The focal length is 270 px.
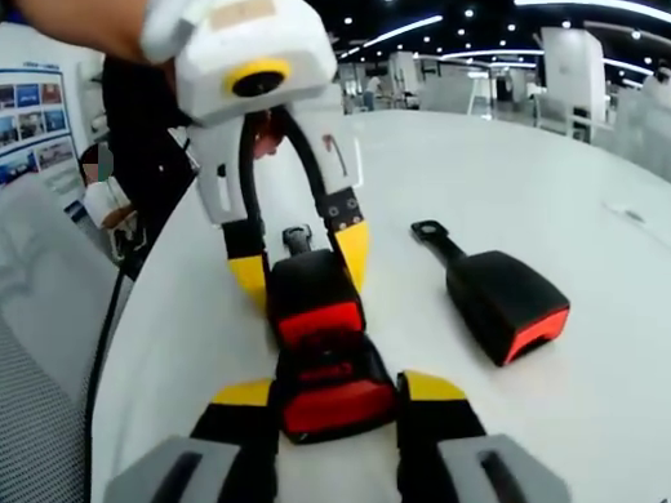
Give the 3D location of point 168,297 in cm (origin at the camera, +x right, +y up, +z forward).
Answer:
(-14.9, -4.0, 20.9)

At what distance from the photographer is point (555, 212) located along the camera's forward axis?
235mm

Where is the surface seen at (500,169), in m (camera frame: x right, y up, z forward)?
(0.263, 0.132, 0.366)

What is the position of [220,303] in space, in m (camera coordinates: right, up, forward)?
(-0.088, -0.040, 0.193)

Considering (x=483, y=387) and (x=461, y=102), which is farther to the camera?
(x=461, y=102)

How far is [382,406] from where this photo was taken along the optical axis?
0.316ft

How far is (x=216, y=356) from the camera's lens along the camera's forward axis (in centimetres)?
14.9

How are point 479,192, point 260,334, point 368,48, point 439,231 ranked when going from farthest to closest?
point 368,48, point 479,192, point 439,231, point 260,334

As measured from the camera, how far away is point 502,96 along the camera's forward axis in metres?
4.32

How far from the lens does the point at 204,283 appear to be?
0.22 m

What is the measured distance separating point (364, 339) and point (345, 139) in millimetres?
110

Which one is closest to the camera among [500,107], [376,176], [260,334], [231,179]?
[231,179]

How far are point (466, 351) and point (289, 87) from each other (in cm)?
15.7

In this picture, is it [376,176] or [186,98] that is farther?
[376,176]

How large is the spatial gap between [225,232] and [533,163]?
1.701ft

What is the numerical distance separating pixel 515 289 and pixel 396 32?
6434 millimetres

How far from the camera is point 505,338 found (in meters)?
0.10

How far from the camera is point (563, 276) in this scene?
15.5 cm

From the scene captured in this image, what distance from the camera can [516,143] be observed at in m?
0.52

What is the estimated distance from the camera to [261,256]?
0.15 meters

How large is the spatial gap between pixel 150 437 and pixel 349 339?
0.13 meters

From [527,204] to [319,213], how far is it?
0.824 ft
